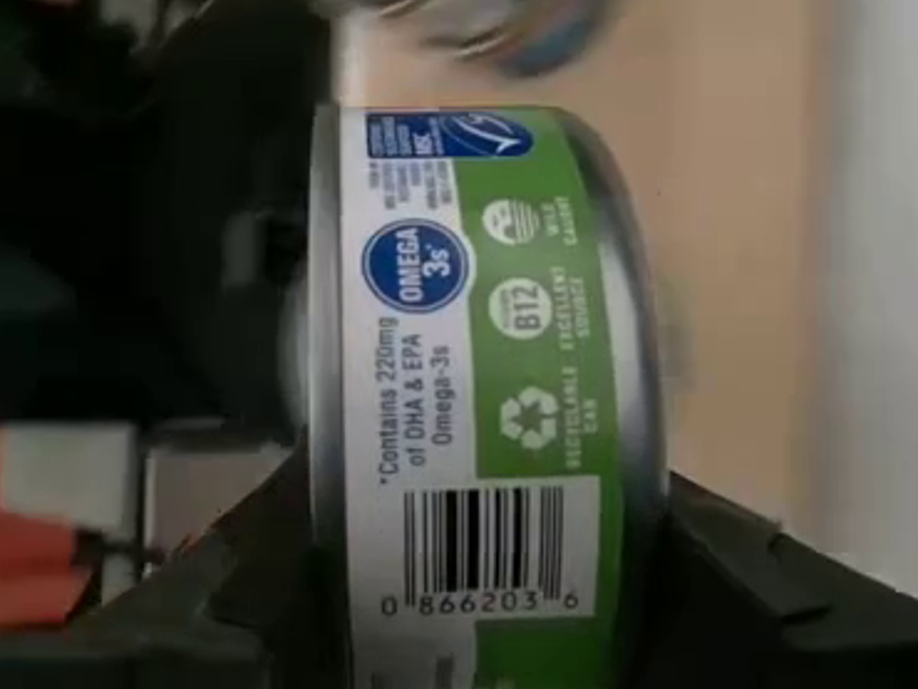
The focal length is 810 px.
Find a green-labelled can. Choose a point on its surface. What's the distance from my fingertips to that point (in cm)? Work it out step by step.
Where the fingertips would meet: at (467, 467), depth: about 10.9 cm
Green-labelled can: at (475, 350), depth: about 7.8 cm
Ahead = object depth - fingertip depth = 7.8 - 10.9 = -3.1 cm
Right of the fingertips: about -0.2 cm
Down from the fingertips: about -1.6 cm
Total distance = sqrt(ahead^2 + right^2 + down^2) = sqrt((-3.1)^2 + (-0.2)^2 + (-1.6)^2) = 3.5 cm
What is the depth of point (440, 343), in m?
0.078
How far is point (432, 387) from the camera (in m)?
0.077
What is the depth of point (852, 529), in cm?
28.0
